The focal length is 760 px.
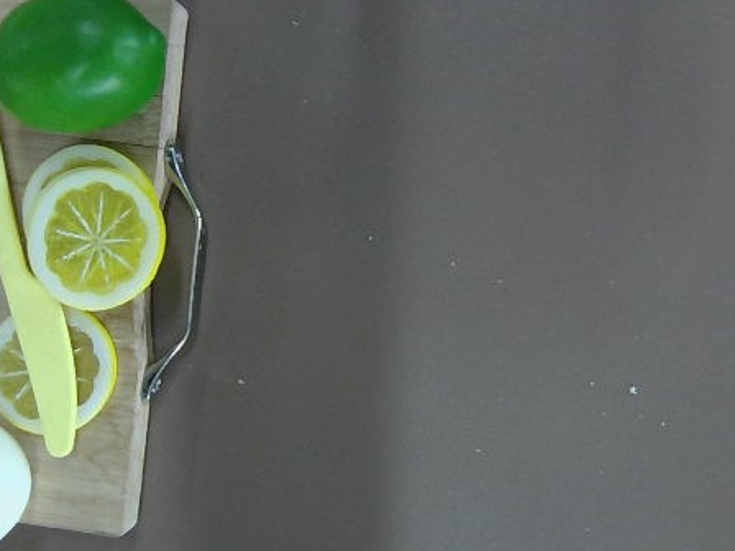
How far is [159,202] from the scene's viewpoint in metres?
0.346

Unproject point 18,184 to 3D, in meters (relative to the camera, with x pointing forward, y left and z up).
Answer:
(0.345, 0.152, 0.040)

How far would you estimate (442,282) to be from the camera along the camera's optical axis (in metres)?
0.339

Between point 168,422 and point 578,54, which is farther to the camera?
point 168,422

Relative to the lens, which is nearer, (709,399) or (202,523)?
(709,399)

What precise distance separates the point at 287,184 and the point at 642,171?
158 mm

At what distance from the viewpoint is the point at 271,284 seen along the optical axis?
1.145 ft

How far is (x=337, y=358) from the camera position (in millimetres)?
346

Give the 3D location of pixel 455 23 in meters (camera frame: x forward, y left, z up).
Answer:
(0.334, -0.039, 0.112)

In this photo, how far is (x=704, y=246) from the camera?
32.3 cm

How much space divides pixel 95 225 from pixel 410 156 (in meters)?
0.137

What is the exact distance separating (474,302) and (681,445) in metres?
0.111

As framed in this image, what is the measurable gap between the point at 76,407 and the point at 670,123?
0.287 meters

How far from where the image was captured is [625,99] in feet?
1.067

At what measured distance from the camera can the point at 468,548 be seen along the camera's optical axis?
34.2 centimetres

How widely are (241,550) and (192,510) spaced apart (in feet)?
0.096

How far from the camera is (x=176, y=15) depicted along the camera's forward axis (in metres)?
0.338

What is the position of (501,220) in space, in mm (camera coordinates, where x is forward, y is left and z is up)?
(335, -60, 25)

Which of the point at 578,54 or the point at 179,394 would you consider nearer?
the point at 578,54

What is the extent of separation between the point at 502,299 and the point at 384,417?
76 mm

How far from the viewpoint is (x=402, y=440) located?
0.344 meters
